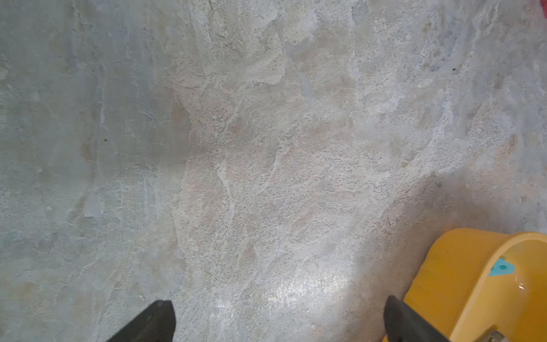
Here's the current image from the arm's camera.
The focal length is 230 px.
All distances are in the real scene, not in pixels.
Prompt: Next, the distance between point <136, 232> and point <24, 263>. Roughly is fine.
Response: 8 centimetres

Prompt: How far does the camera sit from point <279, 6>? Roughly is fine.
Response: 20 centimetres

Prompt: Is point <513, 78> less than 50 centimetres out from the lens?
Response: yes

